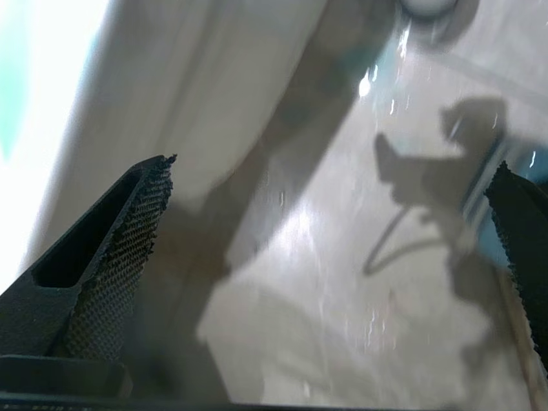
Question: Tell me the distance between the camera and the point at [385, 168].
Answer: roughly 50.2 centimeters

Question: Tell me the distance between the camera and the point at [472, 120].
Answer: roughly 46.9 centimeters

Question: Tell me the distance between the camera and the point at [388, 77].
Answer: roughly 48.5 centimeters

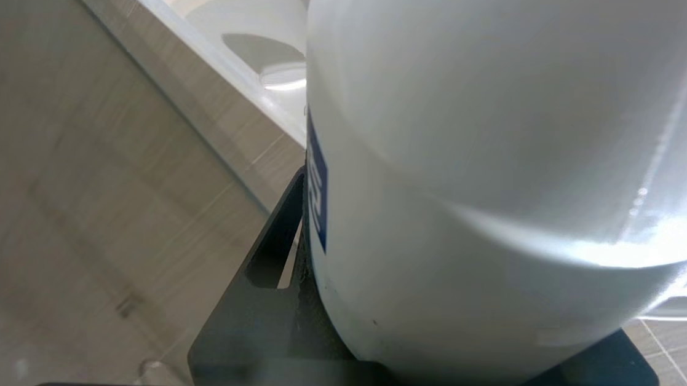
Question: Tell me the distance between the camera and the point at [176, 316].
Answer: roughly 43.9 centimeters

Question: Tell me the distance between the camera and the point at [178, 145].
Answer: roughly 35.7 centimeters

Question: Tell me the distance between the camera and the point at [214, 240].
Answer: roughly 38.6 centimeters

